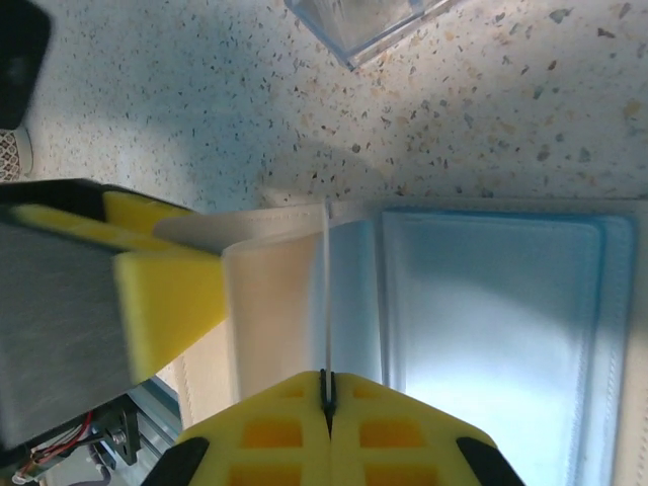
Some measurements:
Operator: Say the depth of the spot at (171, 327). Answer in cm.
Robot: 10.6 centimeters.
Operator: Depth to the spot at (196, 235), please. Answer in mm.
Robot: 134 millimeters.
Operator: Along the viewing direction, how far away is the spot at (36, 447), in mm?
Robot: 371 millimeters.
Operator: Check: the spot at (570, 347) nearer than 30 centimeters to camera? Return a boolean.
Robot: True
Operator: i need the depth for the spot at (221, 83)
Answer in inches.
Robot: 7.3 inches.
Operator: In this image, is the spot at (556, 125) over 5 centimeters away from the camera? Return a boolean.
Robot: True
